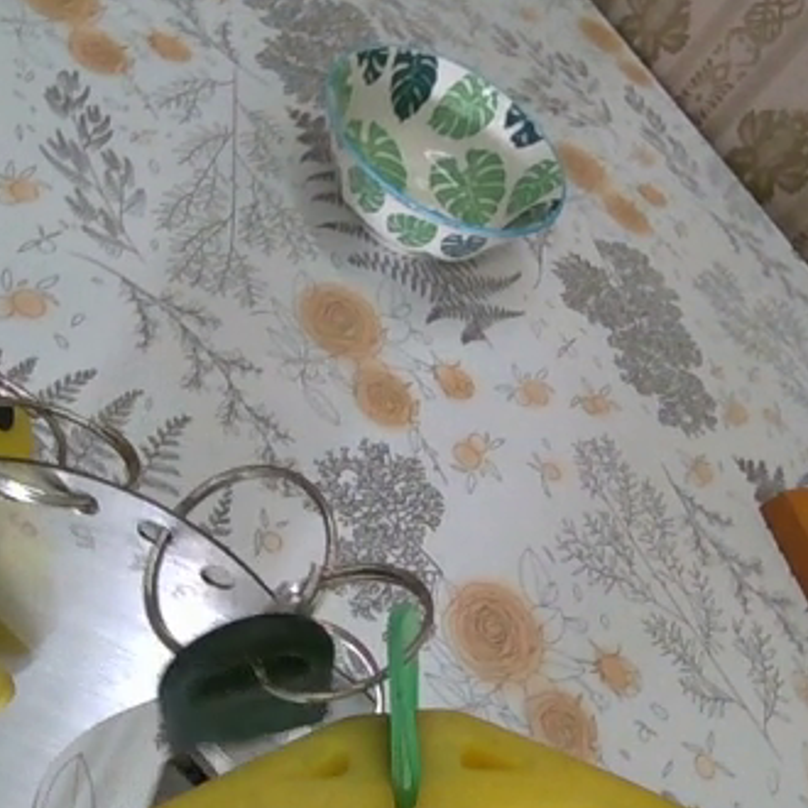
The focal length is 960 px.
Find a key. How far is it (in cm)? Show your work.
Location: (216, 699)
Endpoints: (159, 697), (334, 660)
Size in the image = sqrt((334 - 159)^2 + (697 - 660)^2) = 179 px
True size ≈ 2.3 cm
Depth = focal length * true size / size in the image = 960 * 2.3 / 179 = 12.3 cm
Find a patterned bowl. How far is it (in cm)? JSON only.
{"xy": [449, 172], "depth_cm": 48.9}
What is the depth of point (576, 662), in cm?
36.7
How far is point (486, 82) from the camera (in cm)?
47.6
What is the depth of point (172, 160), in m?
0.429
